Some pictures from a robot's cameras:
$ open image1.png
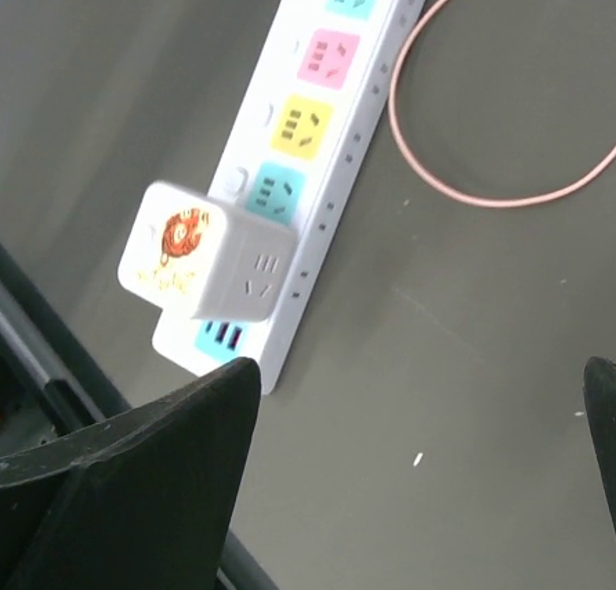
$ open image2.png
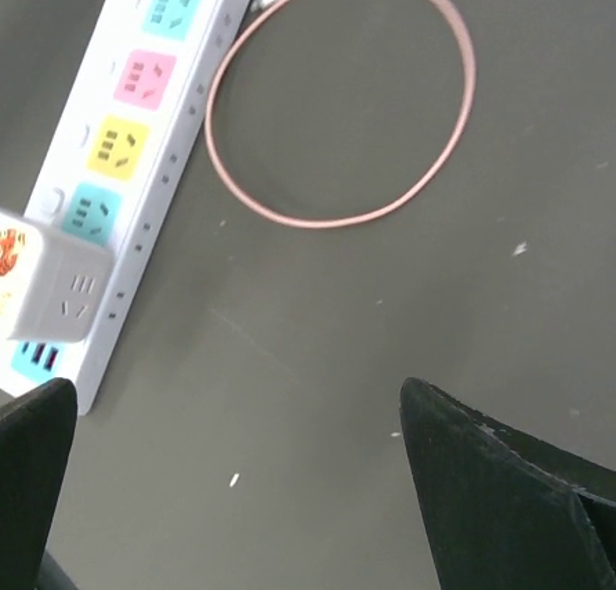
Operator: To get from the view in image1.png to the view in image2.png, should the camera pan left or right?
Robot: right
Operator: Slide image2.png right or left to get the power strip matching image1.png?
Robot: right
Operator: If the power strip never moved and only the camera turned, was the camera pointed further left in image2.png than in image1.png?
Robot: no
